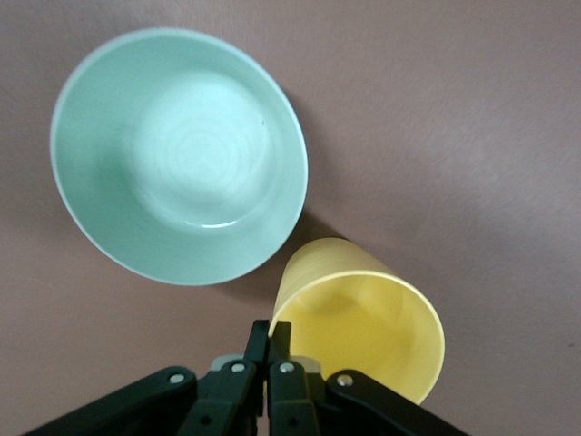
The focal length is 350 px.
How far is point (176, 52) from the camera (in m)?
0.168
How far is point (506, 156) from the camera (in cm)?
20.5
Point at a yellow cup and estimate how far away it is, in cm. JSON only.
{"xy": [358, 318], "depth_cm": 21.7}
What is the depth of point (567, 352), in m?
0.248
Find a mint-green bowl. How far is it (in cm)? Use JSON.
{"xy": [178, 152], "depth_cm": 20.4}
